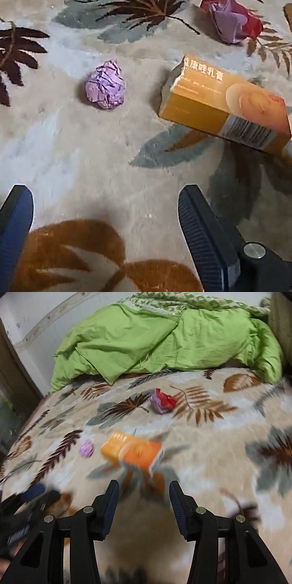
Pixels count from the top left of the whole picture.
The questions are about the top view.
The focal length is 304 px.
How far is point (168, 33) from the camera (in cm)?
29.5
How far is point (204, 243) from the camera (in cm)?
8.7
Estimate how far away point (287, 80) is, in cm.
29.1
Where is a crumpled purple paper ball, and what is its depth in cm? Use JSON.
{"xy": [105, 91], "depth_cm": 20.2}
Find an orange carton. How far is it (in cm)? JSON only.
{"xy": [226, 112], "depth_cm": 20.5}
